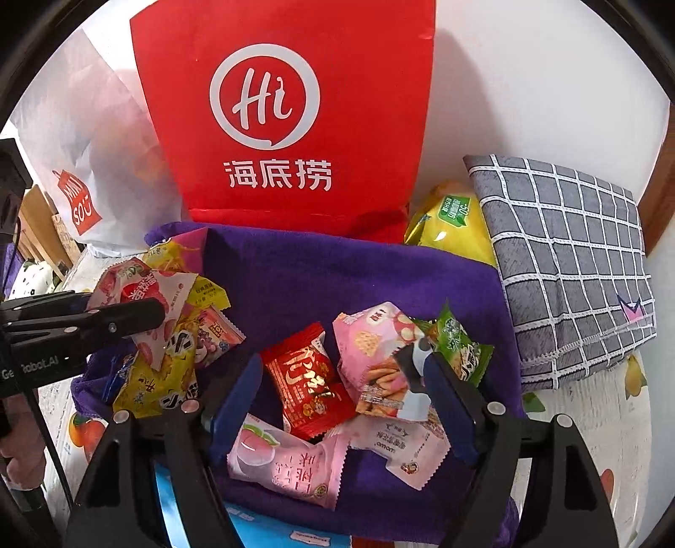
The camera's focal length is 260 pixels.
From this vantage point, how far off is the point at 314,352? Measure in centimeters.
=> It's about 16.6 cm away.
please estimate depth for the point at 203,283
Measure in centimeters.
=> The point at 203,283 sits about 19.3 cm away.
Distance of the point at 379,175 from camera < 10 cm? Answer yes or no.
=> No
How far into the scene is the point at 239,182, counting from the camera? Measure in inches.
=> It's 7.9 in away.
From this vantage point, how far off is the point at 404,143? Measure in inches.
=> It's roughly 6.2 in from the lens.
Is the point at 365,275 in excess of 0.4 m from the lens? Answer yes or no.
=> No
